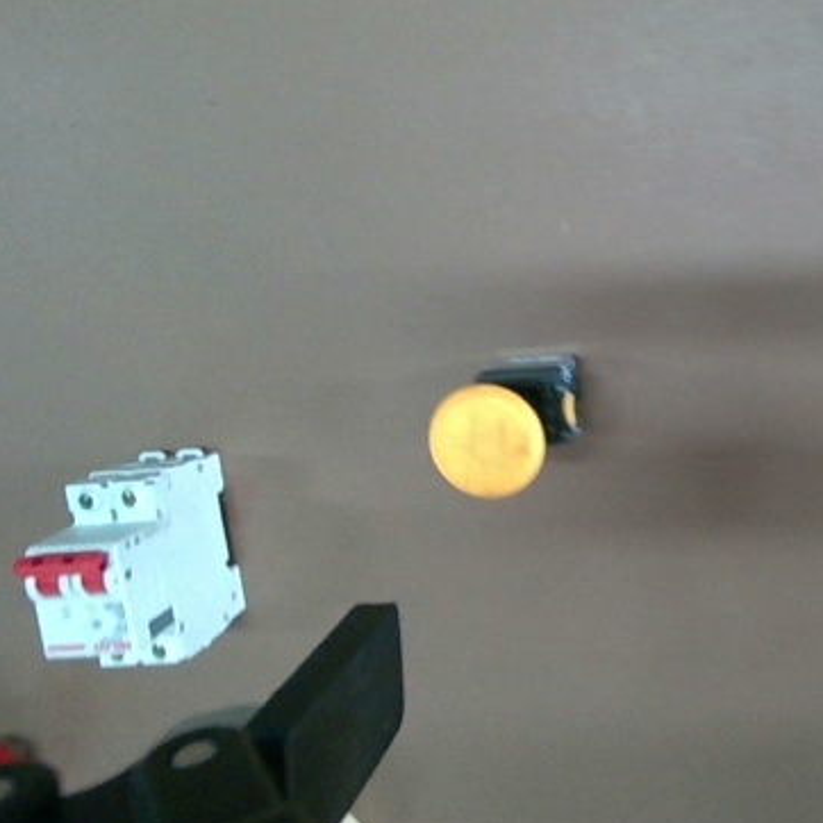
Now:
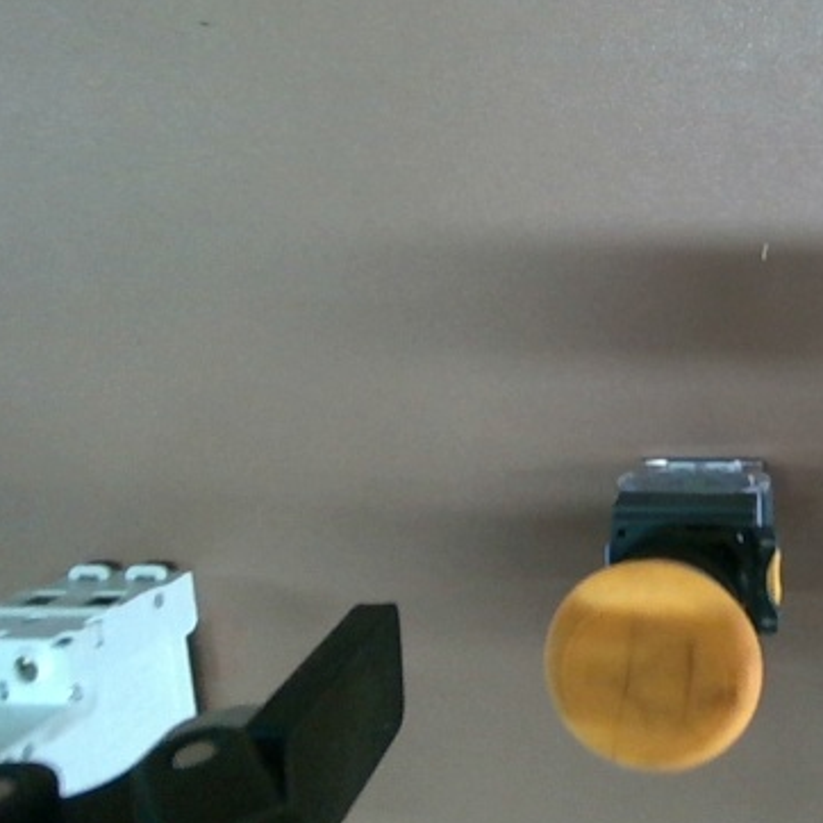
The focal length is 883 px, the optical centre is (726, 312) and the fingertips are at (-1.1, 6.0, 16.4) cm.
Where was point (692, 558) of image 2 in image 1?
[510, 389]
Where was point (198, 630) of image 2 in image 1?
[225, 491]
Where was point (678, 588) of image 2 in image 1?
[497, 397]
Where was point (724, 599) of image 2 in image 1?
[523, 405]
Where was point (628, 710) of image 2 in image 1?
[473, 461]
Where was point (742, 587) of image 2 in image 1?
[545, 413]
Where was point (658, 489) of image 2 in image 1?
[503, 368]
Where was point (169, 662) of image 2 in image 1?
[208, 511]
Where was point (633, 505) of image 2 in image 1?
[486, 375]
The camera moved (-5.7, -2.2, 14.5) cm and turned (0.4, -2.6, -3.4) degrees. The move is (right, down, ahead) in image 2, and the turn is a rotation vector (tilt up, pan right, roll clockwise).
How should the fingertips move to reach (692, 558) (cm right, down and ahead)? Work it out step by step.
Match in image 1: (510, 389)
Lens distortion: small
Corrected for the turn = (510, 389) rotated by (-0.4, 2.6, 3.4) degrees = (548, 383)
Disparity in y = 383 - 558 = -175 px
Pixels from centre = 383 - 312 = 71 px
Depth = (focal length × move down - pixels from centre × move ahead) / disparity = (883 × (-2.2) - 71 × 14.5) / (-175) = (-1942.6 - 1029.5) / (-175) = -2972.1 / (-175) = 17.0 cm
Right of the camera = (x - centre x) × depth / focal length = (692 - 726) × 17.0 / 883 = -0.7 cm
Down from the camera = (y - centre y) × depth / focal length = (558 - 312) × 17.0 / 883 = 4.7 cm
From the fingertips = (right, down, depth) - fingertips = (-0.7, 4.7, 17.0) - (-1.1, 6.0, 16.4) = (0.4, -1.3, 0.6) cm
If I closed now, would that point be between the fingertips? maybe
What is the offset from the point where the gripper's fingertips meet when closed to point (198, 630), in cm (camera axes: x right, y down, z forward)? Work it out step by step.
Match in image 1: (225, 491)
Lens distortion: small
Corrected for the turn = (225, 491) rotated by (-0.4, 2.6, 3.4) degrees = (266, 465)
Disparity in y = 465 - 630 = -165 px
Pixels from centre = 465 - 312 = 153 px
Depth = (focal length × move down - pixels from centre × move ahead) / disparity = (883 × (-2.2) - 153 × 14.5) / (-165) = (-1942.6 - 2218.5) / (-165) = -4161.1 / (-165) = 25.2 cm
Right of the camera ≈ -15.3 cm
Down from the camera ≈ 9.2 cm
From the fingertips = (right, down, depth) - fingertips = (-15.3, 9.2, 25.2) - (-1.1, 6.0, 16.4) = (-14.2, 3.2, 8.8) cm
If I closed now, would that point be between the fingertips? no
